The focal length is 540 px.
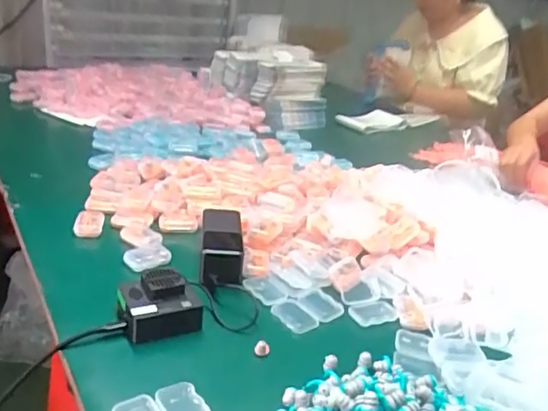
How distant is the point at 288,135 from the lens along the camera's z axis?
127.0 centimetres

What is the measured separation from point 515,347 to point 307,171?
45.2 centimetres

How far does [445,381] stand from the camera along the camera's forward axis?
525mm

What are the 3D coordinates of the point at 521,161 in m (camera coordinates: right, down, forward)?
(0.472, -0.084, 1.035)

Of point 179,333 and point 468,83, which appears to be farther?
point 468,83

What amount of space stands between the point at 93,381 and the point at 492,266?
1.694ft

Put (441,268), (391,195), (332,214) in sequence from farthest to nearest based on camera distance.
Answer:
(391,195) → (332,214) → (441,268)

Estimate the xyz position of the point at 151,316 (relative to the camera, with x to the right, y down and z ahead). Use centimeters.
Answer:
(-12.6, 11.5, 55.9)

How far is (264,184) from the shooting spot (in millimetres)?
889

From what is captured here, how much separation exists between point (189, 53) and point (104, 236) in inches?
48.63

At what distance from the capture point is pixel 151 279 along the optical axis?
0.587 metres

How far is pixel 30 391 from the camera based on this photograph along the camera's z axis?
5.132ft

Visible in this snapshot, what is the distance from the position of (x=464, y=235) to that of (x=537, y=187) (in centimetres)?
44.6

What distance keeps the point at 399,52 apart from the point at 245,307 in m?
1.033

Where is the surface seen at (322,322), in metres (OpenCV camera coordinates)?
(0.057, 0.136, 0.633)

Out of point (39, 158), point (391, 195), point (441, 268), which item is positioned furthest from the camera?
point (39, 158)

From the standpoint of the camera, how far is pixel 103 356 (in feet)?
1.777

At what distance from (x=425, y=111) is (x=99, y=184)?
994mm

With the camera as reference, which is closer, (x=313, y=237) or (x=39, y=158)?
(x=313, y=237)

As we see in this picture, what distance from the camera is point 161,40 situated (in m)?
2.057

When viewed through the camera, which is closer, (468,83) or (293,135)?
(293,135)

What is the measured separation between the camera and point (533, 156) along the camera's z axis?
104.6cm

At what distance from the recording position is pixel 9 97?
1.481m
